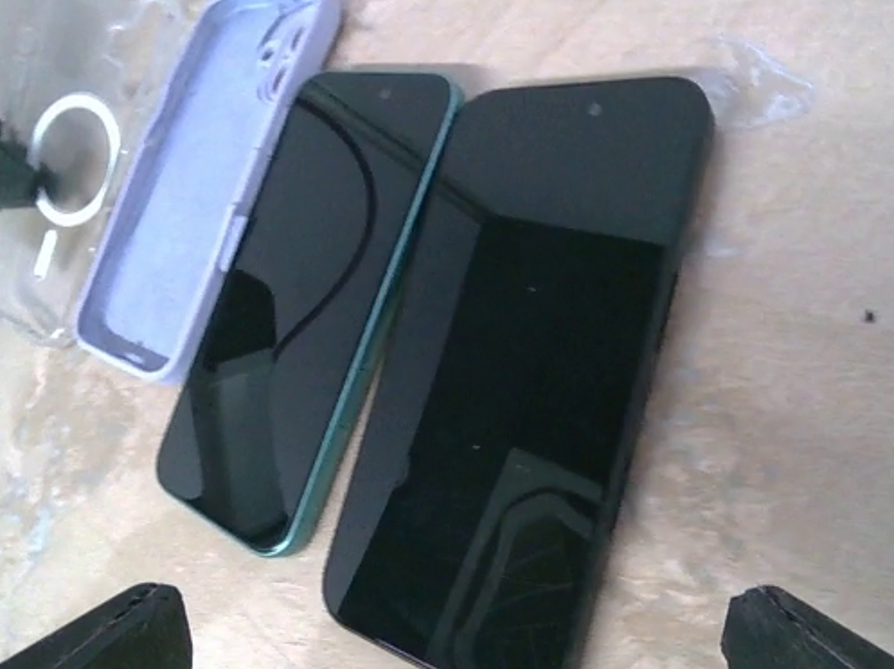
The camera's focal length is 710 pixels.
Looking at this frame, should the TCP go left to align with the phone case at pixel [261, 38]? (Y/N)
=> Y
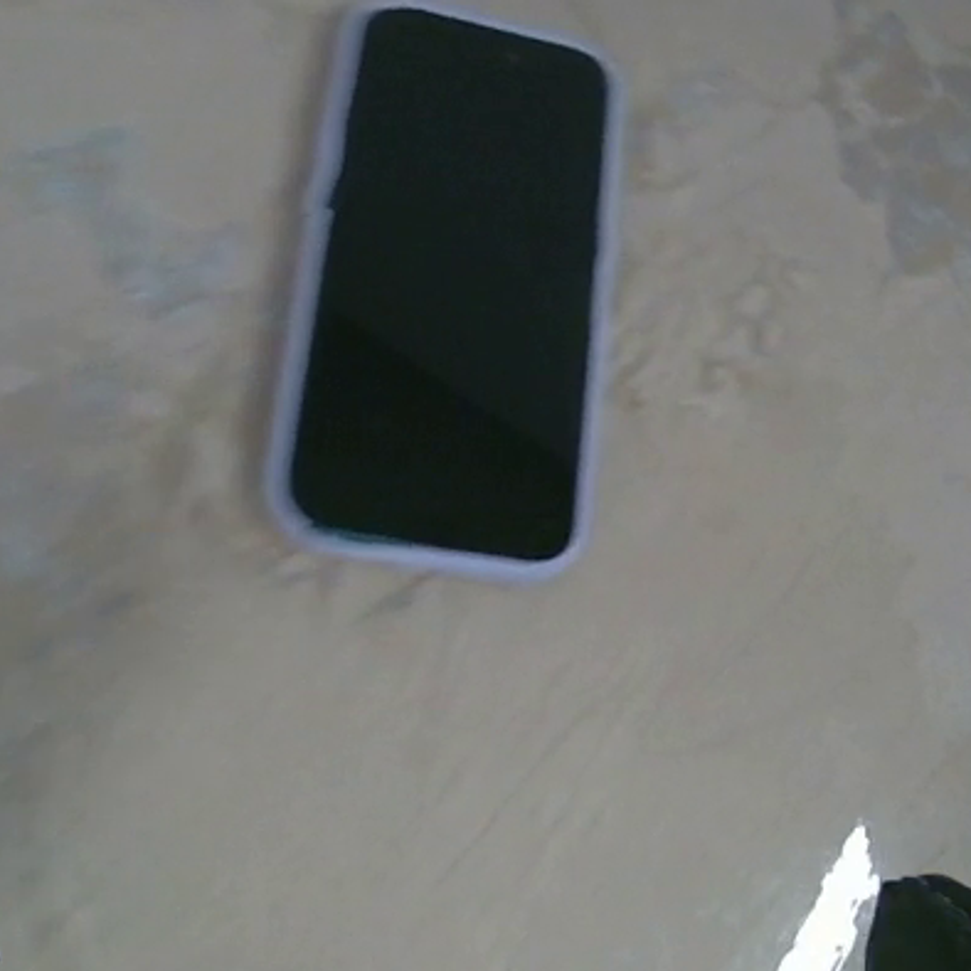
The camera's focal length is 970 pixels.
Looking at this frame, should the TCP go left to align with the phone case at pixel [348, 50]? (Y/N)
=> Y
